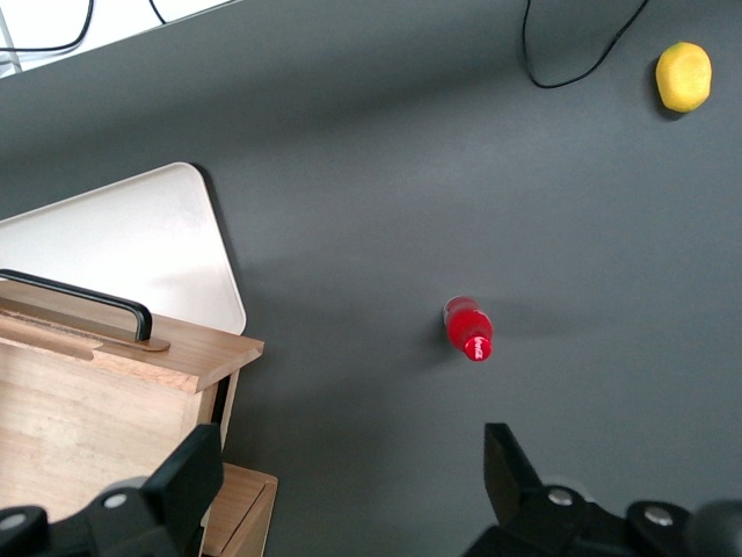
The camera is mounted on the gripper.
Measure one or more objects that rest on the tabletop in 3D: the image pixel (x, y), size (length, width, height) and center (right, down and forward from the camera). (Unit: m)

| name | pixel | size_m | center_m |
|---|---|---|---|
| red bottle | [468, 328] | [0.045, 0.040, 0.187] | [0.114, 0.051, 0.534] |
| yellow lemon | [683, 72] | [0.080, 0.055, 0.039] | [0.384, -0.247, 0.548] |

